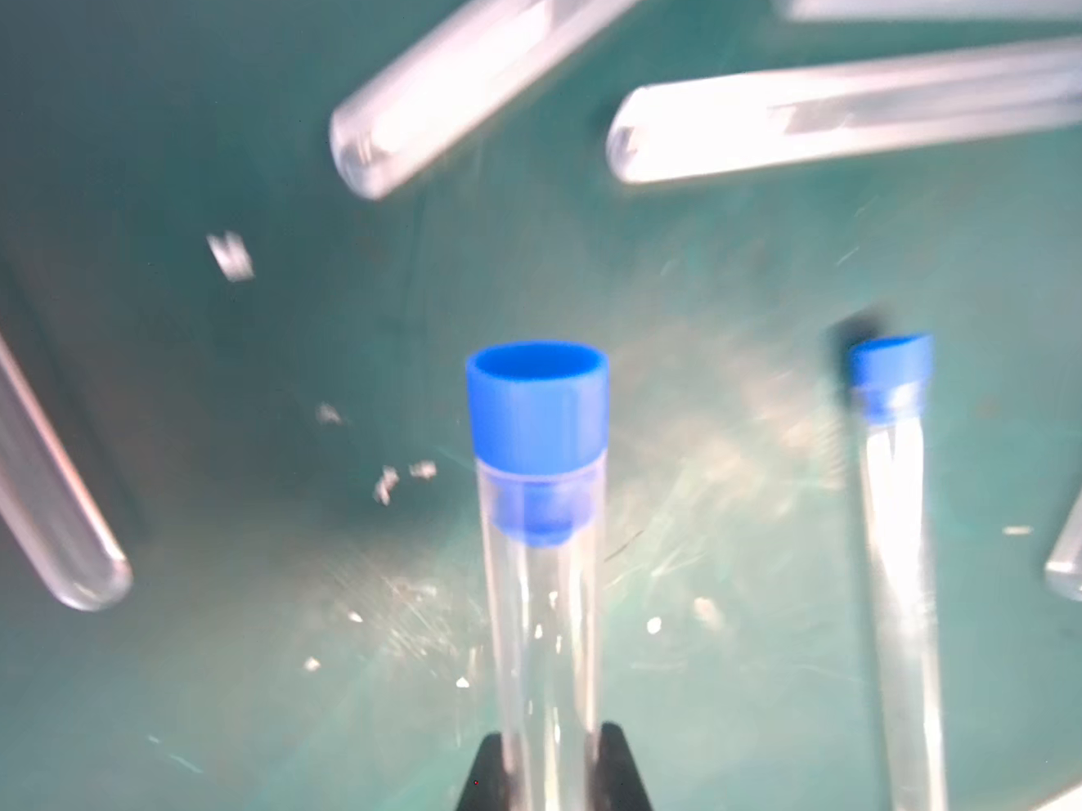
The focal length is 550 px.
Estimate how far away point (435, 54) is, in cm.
12.2
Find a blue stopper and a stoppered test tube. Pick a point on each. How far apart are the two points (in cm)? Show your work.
Blue stopper: at (892, 364), depth ≈ 14.5 cm
Stoppered test tube: at (734, 123), depth ≈ 13.4 cm
Difference across the image ≈ 7.1 cm
Depth difference = 14.5 − 13.4 = 1.1 cm
Total distance = √(difference across the image² + depth difference²) = √(7.1² + 1.1²) = 7.2 cm
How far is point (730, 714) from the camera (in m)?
0.170
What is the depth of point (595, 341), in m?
0.140
